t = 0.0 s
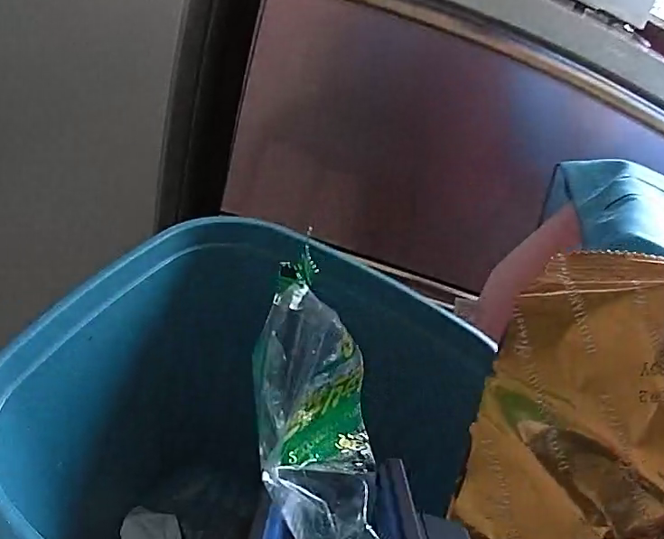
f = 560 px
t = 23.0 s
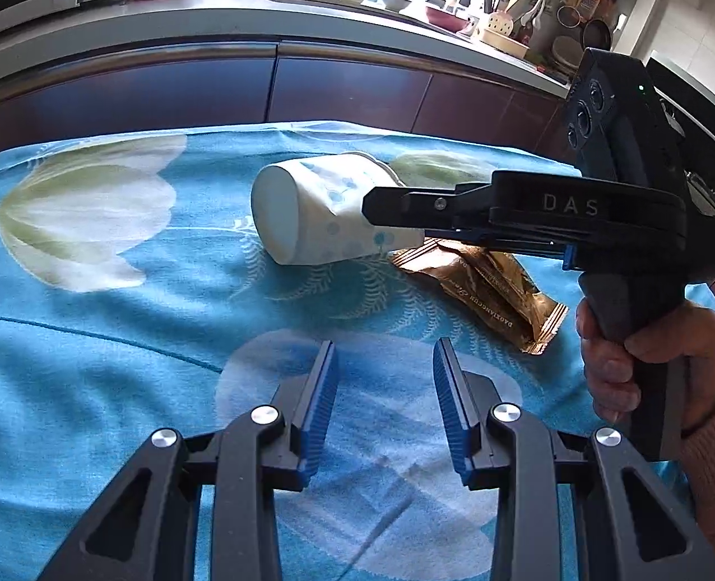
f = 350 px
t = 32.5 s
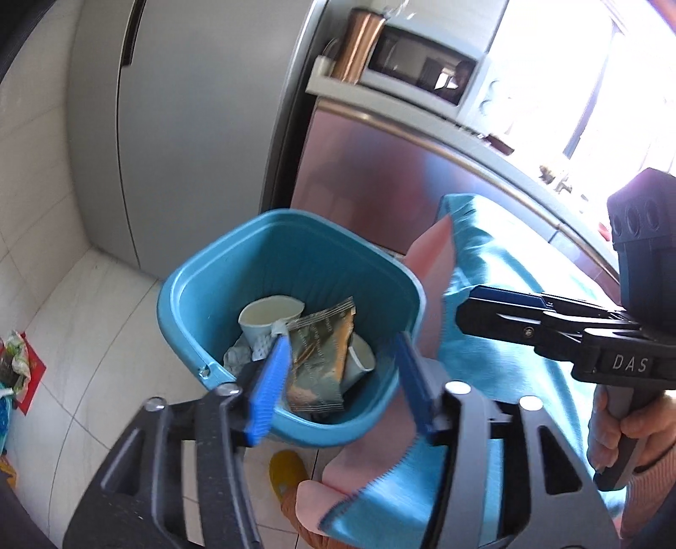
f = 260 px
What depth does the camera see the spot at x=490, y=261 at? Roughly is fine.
0.23 m
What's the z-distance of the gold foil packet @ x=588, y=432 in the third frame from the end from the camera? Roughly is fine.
0.14 m
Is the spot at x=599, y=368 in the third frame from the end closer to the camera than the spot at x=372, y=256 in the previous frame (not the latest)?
yes
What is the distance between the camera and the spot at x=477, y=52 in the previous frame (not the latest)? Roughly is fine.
0.59 m
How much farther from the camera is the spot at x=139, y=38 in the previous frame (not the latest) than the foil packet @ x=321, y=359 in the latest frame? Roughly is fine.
0.04 m
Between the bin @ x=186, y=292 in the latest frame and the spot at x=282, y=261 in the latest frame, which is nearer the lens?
the bin @ x=186, y=292 in the latest frame
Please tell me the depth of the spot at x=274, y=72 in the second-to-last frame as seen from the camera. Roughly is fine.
0.43 m
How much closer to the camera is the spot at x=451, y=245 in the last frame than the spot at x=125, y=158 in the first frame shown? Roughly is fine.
0.22 m
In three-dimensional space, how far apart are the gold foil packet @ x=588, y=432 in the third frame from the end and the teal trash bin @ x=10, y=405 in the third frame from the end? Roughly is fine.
0.19 m
